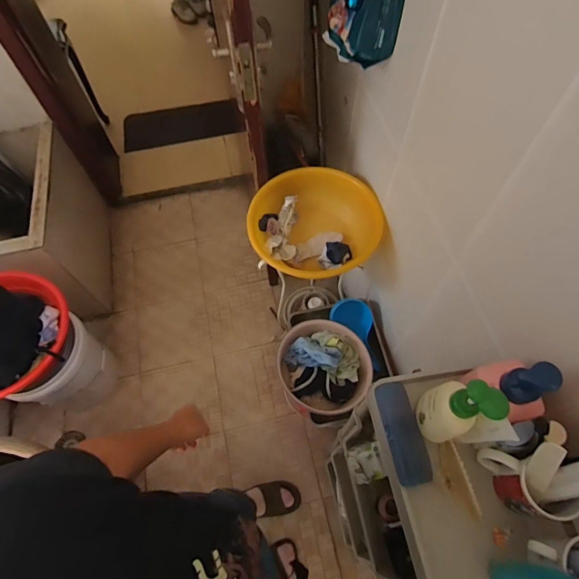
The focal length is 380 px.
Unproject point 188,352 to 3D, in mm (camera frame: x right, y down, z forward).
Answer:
(-435, 270, 1651)

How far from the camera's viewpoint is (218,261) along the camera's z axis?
1.827 meters

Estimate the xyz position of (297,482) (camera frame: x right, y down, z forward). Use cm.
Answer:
(3.0, 70.5, 139.9)

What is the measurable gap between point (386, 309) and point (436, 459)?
70.5 centimetres

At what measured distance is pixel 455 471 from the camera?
56.2 centimetres

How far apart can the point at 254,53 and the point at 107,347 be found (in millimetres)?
1378

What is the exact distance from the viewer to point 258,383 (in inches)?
61.50

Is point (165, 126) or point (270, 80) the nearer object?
point (270, 80)

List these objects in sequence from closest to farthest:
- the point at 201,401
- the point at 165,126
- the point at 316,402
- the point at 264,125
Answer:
the point at 316,402 → the point at 201,401 → the point at 264,125 → the point at 165,126

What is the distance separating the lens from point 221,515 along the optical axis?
32.8 cm

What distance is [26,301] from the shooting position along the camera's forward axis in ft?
3.758

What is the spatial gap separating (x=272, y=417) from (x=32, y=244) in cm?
105.3

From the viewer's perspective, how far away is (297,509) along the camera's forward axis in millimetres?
1346

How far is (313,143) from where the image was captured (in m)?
1.511

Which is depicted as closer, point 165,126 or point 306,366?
point 306,366

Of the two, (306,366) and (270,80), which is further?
(270,80)

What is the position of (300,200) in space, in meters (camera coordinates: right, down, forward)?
(0.034, -0.269, 1.157)

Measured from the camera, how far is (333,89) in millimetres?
1275

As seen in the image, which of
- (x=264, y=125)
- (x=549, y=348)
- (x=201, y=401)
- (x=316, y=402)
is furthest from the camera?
(x=264, y=125)

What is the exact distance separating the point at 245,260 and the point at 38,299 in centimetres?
86.1

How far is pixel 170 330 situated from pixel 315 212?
0.923 m

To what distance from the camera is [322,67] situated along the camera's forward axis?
131.5 cm

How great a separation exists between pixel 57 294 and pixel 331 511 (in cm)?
120.0
